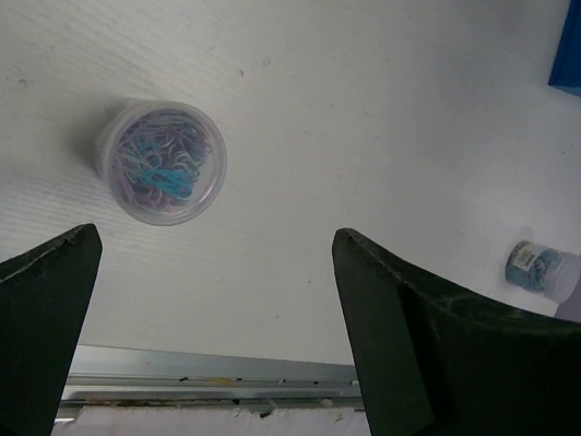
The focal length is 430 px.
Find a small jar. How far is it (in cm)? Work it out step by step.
Location: (545, 270)
Edges: (533, 292), (551, 249)
Size in pixels = sqrt((551 - 533)**2 + (292 - 249)**2) = 47 px
Physical size ~ 5.5 cm
Depth = focal length * physical size / size in pixels = 430 * 5.5 / 47 = 50.3 cm
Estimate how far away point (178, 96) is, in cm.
25.0
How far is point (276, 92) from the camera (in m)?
0.28
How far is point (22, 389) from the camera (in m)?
0.10
